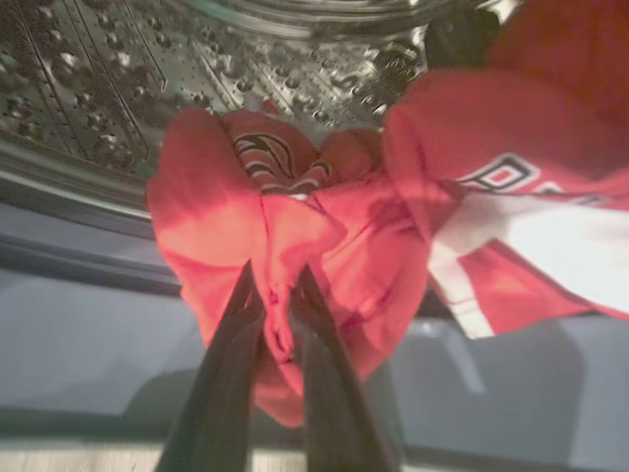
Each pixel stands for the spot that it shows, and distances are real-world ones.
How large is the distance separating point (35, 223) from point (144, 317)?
0.223ft

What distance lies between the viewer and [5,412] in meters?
0.107

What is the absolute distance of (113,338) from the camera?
133 millimetres

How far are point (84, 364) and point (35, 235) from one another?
65mm

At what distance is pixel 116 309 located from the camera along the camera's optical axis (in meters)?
0.138

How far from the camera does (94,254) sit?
144 mm

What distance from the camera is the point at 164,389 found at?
0.129 meters

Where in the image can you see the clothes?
[209, 202]

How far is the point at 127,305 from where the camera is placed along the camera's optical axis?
141mm

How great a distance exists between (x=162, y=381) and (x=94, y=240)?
7.3cm

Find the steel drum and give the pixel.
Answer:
[65, 73]

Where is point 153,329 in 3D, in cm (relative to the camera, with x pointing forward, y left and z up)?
(13.9, 7.3, -4.2)

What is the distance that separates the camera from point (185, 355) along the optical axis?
0.135 meters

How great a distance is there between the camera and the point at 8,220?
13.3 cm

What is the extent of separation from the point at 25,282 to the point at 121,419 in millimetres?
74

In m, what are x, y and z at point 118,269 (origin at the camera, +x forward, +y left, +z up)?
(0.147, 0.094, -0.016)
